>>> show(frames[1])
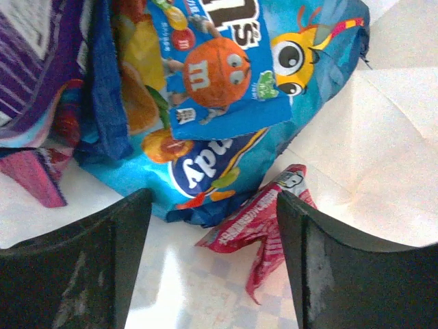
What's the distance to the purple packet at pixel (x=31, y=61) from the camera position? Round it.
9 cm

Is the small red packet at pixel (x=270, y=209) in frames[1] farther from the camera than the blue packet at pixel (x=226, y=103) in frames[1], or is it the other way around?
the small red packet

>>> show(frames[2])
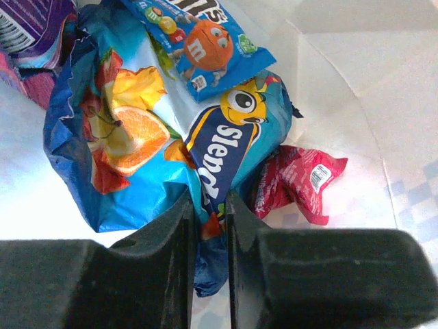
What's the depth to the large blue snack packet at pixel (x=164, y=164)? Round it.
13 cm

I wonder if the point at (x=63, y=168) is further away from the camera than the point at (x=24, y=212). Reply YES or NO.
NO

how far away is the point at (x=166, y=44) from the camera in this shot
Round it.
15 cm

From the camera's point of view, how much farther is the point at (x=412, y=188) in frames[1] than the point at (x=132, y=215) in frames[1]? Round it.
14 cm

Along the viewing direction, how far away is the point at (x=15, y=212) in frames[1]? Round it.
14 cm

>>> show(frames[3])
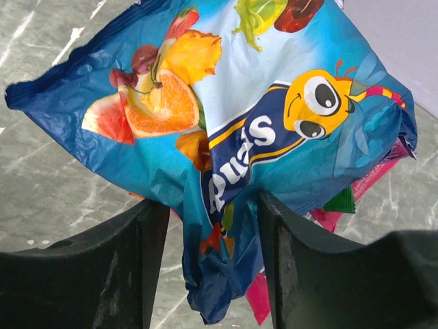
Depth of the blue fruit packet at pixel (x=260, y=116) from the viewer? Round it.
13 cm

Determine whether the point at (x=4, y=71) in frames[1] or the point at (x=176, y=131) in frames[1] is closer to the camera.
the point at (x=4, y=71) in frames[1]

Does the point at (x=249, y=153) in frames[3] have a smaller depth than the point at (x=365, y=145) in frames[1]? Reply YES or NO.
YES

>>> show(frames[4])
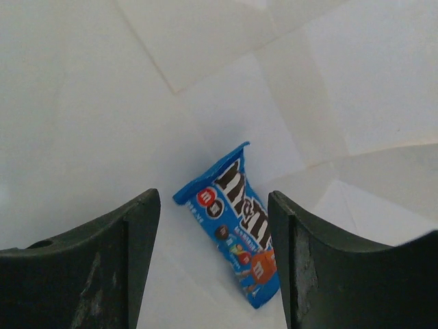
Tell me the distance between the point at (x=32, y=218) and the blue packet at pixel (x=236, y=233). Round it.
12 cm

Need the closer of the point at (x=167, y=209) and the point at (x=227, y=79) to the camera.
the point at (x=167, y=209)

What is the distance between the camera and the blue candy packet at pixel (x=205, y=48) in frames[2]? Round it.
15 cm

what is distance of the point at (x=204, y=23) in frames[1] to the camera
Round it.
12 cm

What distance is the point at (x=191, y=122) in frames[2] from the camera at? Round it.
14 cm

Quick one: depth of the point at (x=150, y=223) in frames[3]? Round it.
11 cm

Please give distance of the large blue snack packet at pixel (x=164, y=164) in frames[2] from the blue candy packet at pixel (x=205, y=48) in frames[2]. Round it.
7 cm

